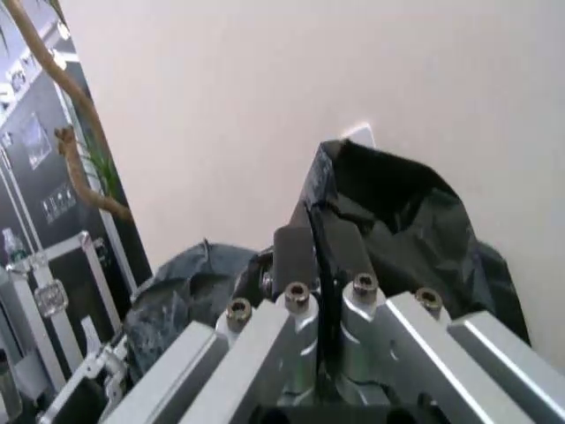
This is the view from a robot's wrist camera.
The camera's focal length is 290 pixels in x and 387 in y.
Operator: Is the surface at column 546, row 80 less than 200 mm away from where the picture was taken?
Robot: No.
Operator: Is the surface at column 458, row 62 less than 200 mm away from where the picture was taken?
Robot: No.
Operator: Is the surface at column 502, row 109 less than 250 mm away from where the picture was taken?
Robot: No.
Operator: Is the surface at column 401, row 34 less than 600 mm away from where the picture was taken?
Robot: Yes.
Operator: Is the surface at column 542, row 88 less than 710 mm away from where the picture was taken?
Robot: Yes.
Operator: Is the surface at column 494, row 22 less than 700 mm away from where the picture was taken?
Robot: Yes.
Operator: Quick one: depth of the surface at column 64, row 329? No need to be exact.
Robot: 949 mm.
